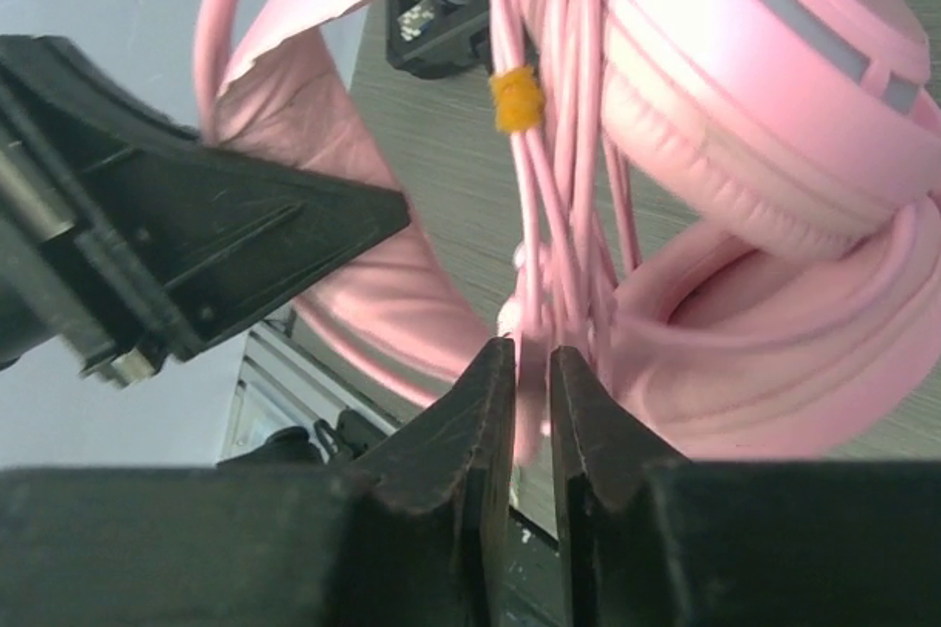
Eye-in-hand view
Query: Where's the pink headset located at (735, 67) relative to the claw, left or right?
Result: Right, that's it.
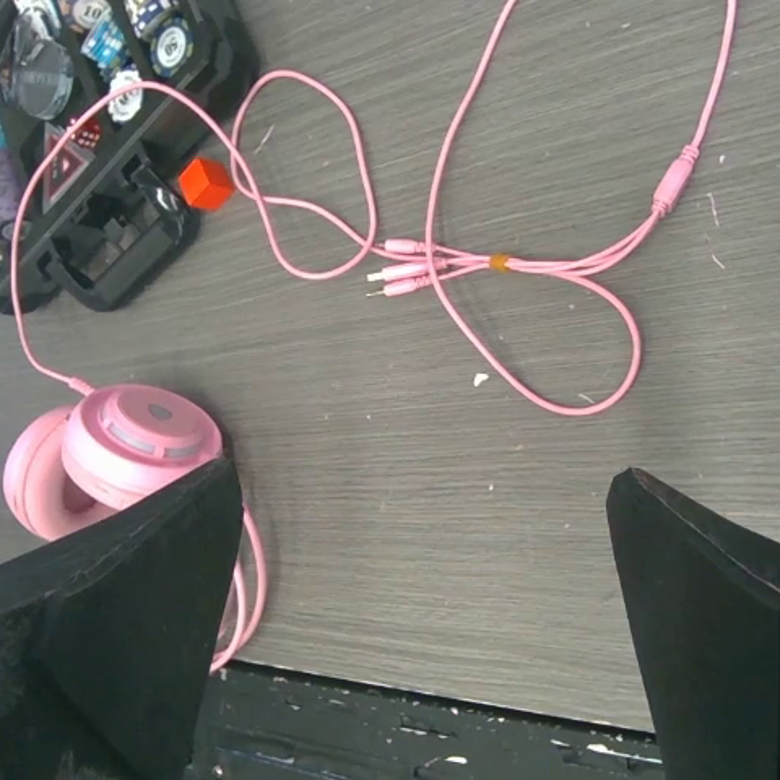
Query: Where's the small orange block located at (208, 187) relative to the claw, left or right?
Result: Left, that's it.
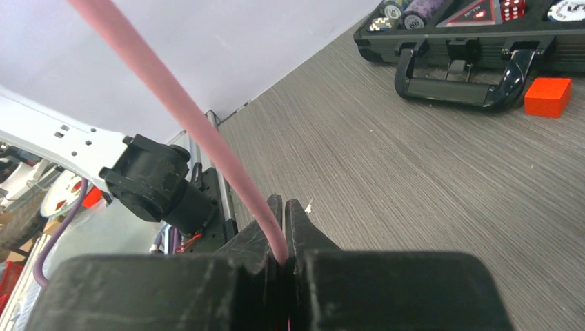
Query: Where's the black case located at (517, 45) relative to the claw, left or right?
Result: Right, that's it.
